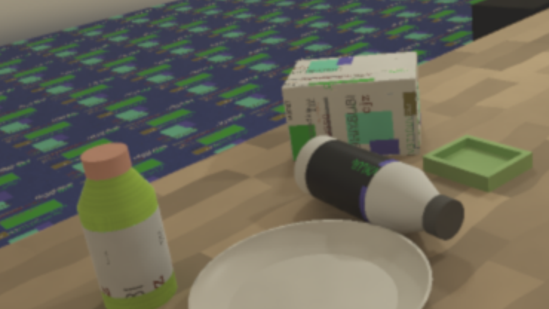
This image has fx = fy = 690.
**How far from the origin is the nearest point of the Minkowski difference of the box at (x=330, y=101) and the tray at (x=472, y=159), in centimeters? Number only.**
2.6

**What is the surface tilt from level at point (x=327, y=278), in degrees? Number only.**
0

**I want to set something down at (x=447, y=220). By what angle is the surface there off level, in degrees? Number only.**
90

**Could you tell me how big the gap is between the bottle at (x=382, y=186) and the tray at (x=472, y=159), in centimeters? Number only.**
6.1

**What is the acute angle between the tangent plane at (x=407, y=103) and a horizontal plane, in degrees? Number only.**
90

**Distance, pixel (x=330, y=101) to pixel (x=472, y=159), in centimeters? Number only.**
14.1

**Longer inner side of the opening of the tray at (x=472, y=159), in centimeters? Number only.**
6.1

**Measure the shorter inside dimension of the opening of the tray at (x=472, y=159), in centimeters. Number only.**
5.0

